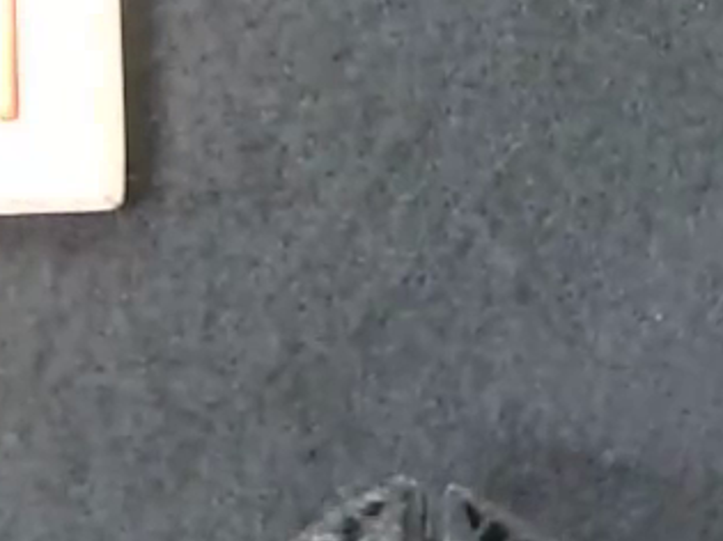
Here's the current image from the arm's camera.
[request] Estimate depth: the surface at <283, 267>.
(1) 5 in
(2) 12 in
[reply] 1
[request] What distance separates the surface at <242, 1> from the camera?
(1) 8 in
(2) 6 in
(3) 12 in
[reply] 2
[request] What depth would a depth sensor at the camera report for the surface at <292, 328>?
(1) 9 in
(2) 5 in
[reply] 2
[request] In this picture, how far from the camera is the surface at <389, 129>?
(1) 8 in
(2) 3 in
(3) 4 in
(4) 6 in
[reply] 4
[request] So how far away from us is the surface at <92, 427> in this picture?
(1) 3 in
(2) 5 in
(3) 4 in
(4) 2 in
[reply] 2
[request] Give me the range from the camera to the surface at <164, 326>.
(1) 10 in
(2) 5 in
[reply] 2
